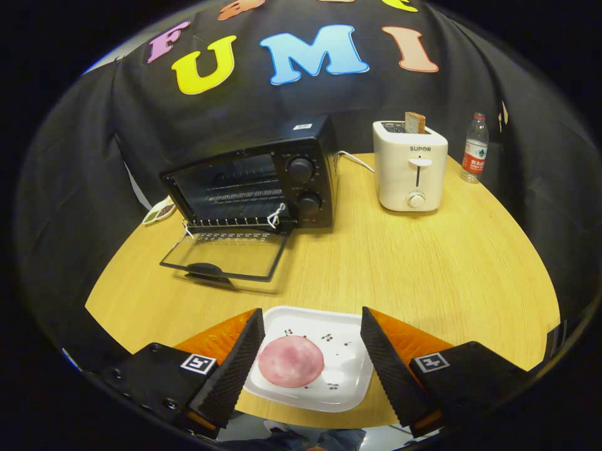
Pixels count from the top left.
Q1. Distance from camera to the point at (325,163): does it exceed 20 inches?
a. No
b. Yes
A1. a.

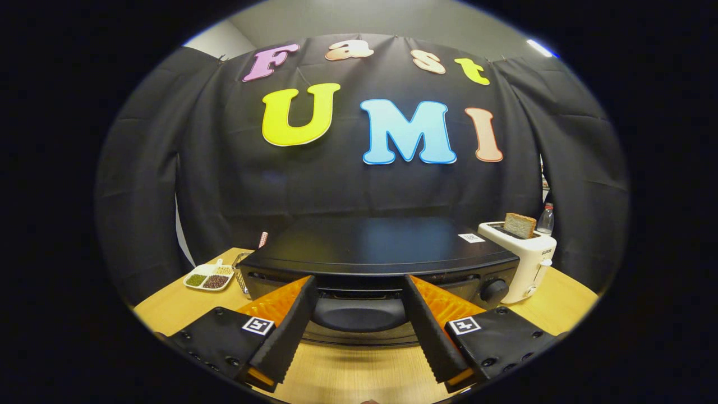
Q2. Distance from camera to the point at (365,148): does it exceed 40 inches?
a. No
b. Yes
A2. a.

